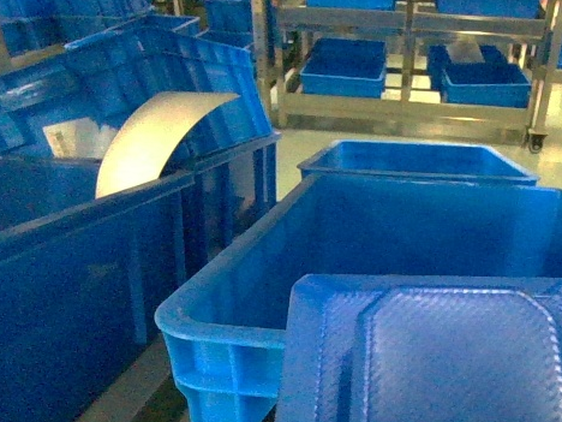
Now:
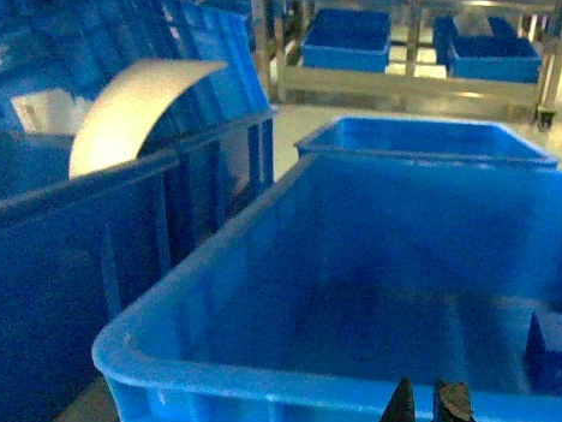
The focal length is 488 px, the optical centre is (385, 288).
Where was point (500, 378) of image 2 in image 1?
hidden
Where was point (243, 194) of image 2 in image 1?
[247, 213]
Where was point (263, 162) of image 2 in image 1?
[267, 184]
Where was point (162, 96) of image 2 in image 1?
[181, 124]
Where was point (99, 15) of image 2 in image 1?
[124, 52]
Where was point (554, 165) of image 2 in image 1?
[533, 182]
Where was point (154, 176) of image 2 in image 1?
[173, 194]
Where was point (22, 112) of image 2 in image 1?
[52, 138]
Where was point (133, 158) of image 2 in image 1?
[156, 178]
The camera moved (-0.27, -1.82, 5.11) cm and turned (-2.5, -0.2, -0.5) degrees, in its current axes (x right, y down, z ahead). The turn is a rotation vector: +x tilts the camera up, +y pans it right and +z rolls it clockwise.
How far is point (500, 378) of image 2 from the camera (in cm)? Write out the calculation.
Match in image 1: hidden, so can't triangulate
Depth ≈ 45.0 cm
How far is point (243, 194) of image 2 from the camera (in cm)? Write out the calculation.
Match in image 1: (247, 213)
Lens distortion: small
Without the rotation = (247, 213) rotated by (2.5, 0.2, 0.5) degrees = (249, 190)
Shift in x = 249 - 243 = 6 px, too small to triangulate
Depth ≈ 81.7 cm
